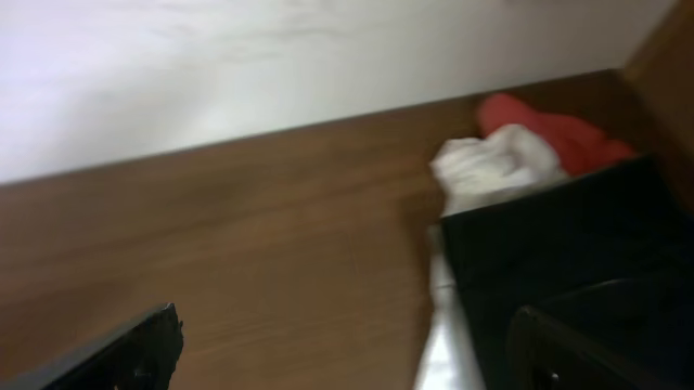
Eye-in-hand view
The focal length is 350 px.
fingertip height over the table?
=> 0.256m
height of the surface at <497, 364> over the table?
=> 0.037m
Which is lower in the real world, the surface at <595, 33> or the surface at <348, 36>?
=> the surface at <595, 33>
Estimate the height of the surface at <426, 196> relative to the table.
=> 0.000m
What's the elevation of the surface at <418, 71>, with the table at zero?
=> 0.059m
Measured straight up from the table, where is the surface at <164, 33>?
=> 0.159m
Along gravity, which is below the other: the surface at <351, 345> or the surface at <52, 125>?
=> the surface at <351, 345>
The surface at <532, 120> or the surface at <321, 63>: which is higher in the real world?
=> the surface at <321, 63>
